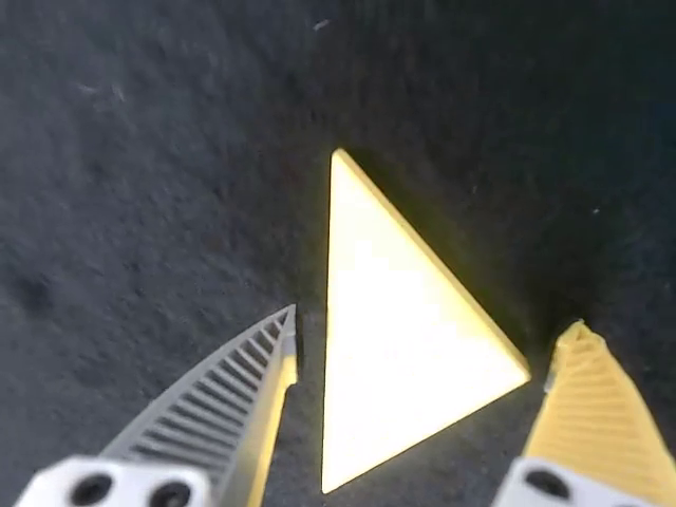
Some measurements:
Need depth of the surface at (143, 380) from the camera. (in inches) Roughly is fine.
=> 6 in
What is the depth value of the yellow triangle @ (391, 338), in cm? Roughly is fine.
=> 11 cm
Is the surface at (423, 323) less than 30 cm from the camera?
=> Yes
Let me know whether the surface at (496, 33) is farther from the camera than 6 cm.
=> Yes
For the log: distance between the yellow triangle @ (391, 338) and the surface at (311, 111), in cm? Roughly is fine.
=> 6 cm
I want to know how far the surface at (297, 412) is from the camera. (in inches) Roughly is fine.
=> 5 in
